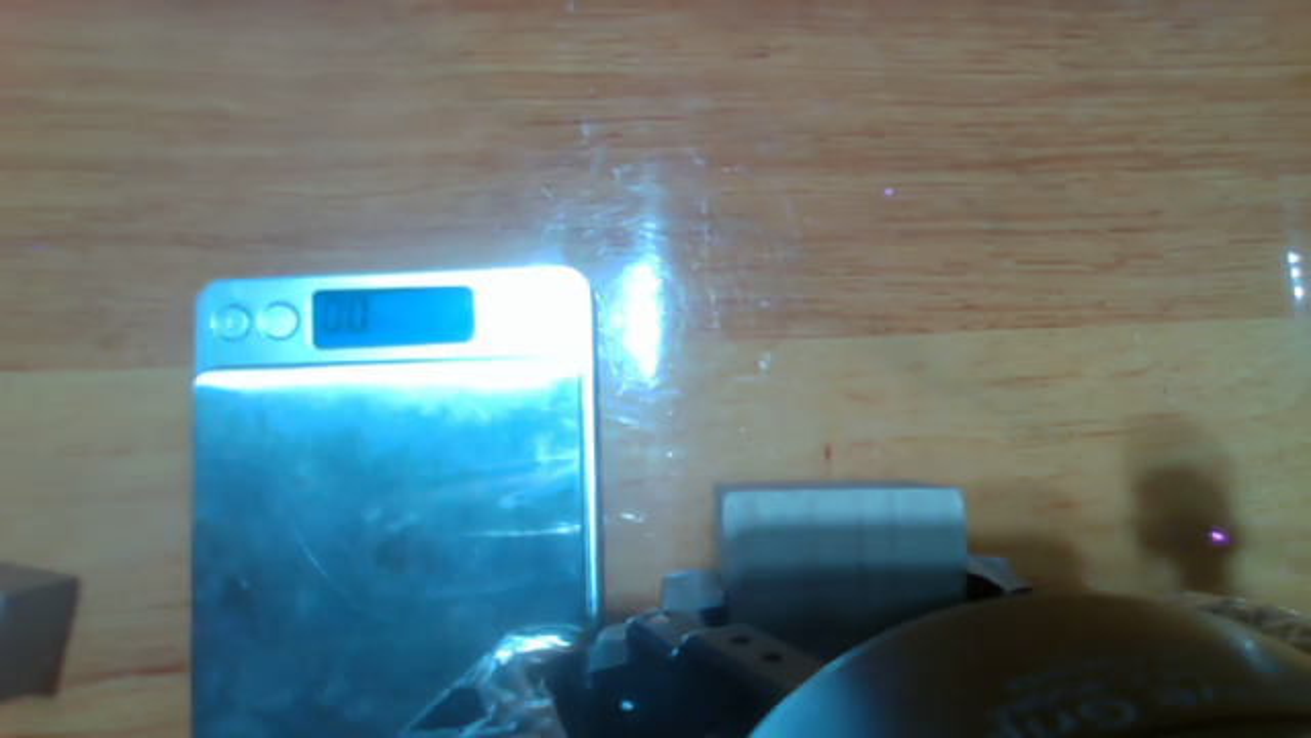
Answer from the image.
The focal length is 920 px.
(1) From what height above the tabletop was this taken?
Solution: The camera is at 257 mm.
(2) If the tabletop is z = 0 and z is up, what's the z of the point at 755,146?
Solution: It's 0 mm up.
